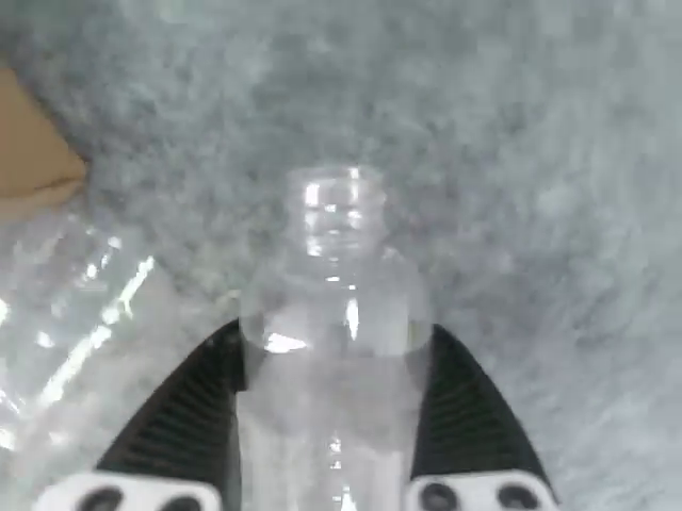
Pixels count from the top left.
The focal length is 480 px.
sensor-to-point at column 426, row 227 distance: 5 inches
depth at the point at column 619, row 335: 5 inches
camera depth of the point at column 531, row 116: 4 inches
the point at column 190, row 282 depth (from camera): 5 inches
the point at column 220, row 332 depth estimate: 5 inches
